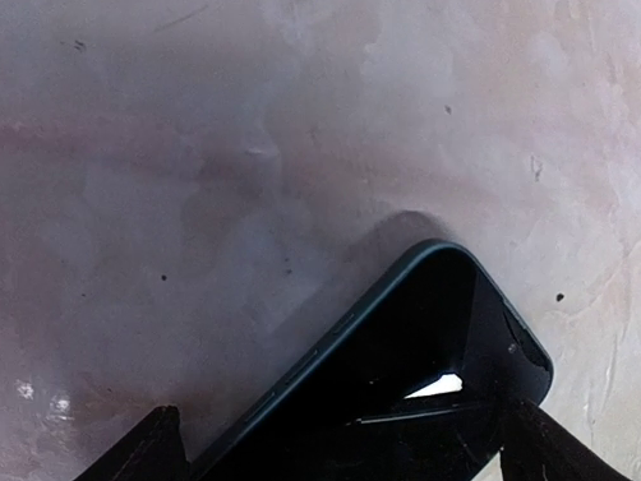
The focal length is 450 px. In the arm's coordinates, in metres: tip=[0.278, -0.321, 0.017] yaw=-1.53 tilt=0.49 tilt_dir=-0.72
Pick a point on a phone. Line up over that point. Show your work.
Phone: pixel (351, 435)
Where the gripper would land: (329, 411)
Gap right in the image ~ 0.006 m
Gap up in the image ~ -0.009 m
Image right, in the arm's axes = (cos(yaw), sin(yaw)) = (cos(-1.53), sin(-1.53)) = (0.041, -0.999)
Image up, in the arm's axes = (-sin(yaw), cos(yaw)) = (0.999, 0.041)
Move = gap right * image right + gap up * image up = 0.006 * (0.041, -0.999) + (-0.009) * (0.999, 0.041) = (-0.009, -0.006) m
Target = tip + move = (0.278, -0.321) + (-0.009, -0.006) = (0.269, -0.327) m
Length of the move = sqrt((-0.009)**2 + (-0.006)**2) = 0.011 m
Lined up already (within 0.02 m)? 0.011 < 0.02, so yes
